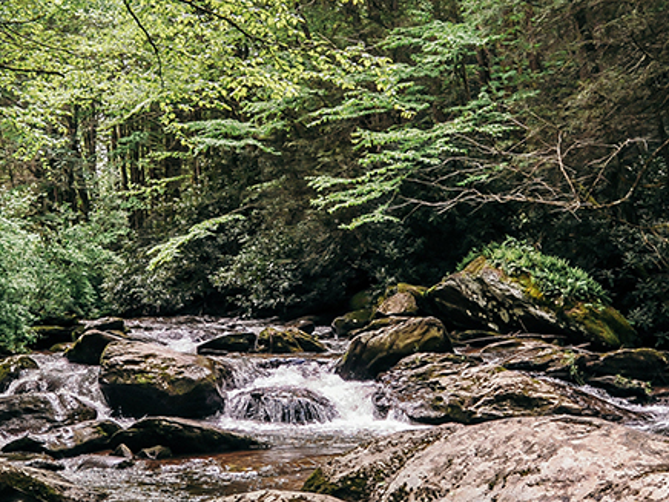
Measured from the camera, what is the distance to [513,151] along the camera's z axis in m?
15.6

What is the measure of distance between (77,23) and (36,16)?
14036mm

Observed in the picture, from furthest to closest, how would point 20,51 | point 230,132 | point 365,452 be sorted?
point 230,132 > point 365,452 > point 20,51

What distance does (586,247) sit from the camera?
17.0m

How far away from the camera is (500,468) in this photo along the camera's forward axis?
231 inches

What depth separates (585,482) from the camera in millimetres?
5470

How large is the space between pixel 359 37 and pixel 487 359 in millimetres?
10484

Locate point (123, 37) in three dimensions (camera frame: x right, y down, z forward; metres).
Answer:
(-2.22, -2.23, 7.59)

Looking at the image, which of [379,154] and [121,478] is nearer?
[121,478]

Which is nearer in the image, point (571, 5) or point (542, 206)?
point (571, 5)

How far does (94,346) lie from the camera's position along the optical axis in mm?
14143

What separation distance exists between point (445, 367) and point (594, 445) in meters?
6.34

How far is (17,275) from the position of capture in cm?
1535

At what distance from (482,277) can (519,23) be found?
6.15 metres

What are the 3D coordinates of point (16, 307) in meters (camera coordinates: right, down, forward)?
(-6.54, 1.16, 14.86)

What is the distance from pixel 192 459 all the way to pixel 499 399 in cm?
438

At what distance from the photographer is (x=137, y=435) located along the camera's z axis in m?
9.17

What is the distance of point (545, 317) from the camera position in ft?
47.2

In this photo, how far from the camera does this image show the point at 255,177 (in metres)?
22.8

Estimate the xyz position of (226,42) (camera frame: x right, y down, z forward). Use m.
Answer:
(-0.86, -1.64, 5.77)

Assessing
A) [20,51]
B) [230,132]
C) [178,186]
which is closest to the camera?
[20,51]

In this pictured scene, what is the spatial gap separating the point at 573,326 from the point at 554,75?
209 inches

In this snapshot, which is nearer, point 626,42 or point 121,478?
point 121,478
